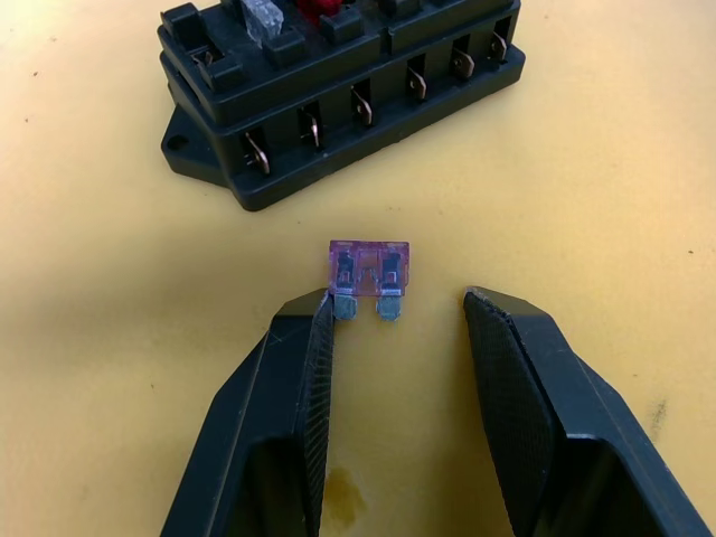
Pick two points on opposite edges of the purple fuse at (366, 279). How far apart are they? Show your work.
Real span ≈ 1.8 cm
Edges: (329, 279), (408, 281)
Apparent span = √((408 − 329)² + (281 − 279)²) = 79 px
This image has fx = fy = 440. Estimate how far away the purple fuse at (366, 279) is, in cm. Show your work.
Distance from the camera = focal length × real span / apparent span = 440 × 1.8 / 79 = 10.0 cm
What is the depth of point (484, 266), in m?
0.108
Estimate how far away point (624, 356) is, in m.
0.098
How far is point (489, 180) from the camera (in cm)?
12.1
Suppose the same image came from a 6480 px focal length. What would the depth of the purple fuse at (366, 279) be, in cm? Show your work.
Distance from the camera = focal length × real span / apparent span = 6480 × 1.8 / 79 = 147.6 cm
